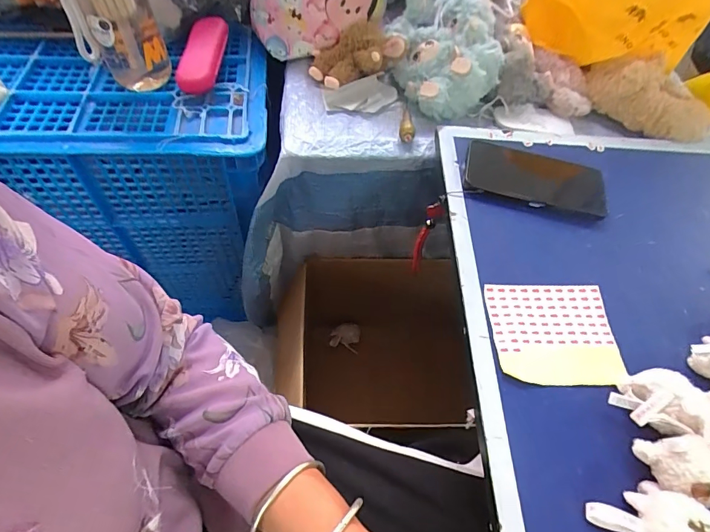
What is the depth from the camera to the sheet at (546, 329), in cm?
39.7
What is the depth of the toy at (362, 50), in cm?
59.8
